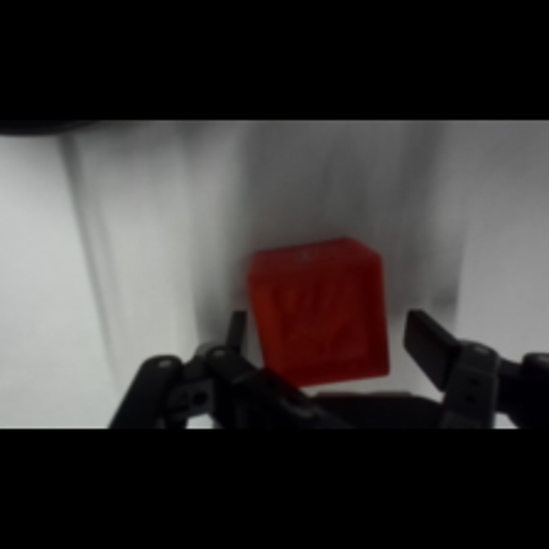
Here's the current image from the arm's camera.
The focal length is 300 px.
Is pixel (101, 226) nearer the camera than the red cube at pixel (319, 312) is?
no
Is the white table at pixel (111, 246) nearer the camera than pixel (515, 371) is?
no
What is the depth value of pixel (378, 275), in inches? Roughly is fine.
approx. 5 inches
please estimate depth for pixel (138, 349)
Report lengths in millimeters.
approx. 188 millimeters
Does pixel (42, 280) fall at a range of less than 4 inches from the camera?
no
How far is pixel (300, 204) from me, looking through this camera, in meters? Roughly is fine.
approx. 0.16 meters
